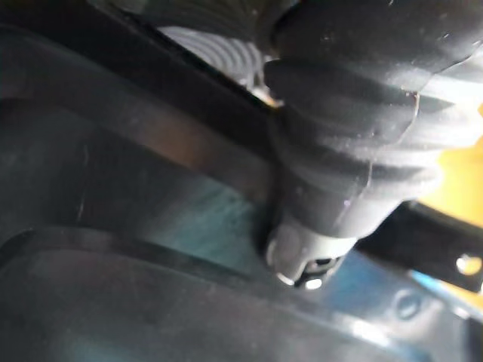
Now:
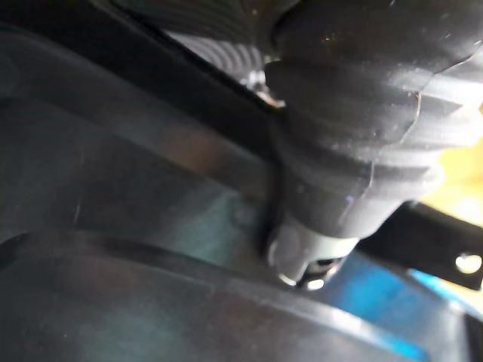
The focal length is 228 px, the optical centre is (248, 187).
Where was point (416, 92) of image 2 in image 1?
on the gripper
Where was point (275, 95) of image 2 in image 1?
on the gripper
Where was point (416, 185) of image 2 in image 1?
on the gripper
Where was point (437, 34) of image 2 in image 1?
on the gripper
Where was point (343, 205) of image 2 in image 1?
moved
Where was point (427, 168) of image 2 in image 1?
on the gripper
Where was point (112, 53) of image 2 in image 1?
moved
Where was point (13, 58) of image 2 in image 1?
on the gripper
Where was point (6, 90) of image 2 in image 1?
on the gripper
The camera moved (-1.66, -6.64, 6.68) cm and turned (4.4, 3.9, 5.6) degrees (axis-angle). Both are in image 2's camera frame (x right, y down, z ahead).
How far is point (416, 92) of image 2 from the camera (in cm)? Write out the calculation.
In image 1: it moves with the camera, so can't triangulate
Estimated depth: about 5.2 cm
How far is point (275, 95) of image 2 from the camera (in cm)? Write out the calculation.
In image 1: it moves with the camera, so can't triangulate
Estimated depth: about 6.9 cm
